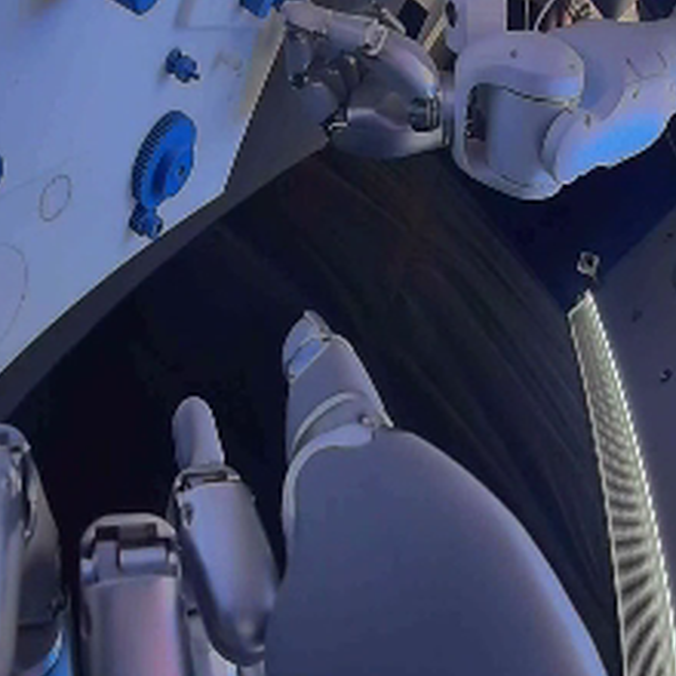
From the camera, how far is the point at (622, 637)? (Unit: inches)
Approx. 56.2 in
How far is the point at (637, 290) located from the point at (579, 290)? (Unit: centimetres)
Approx. 47.9 cm
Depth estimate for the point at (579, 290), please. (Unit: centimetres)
Approx. 304.2 cm
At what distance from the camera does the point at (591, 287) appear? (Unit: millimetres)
Approx. 3020 mm
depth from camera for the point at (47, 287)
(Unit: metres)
Approx. 0.236 m
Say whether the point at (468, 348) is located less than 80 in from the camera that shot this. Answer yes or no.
Yes
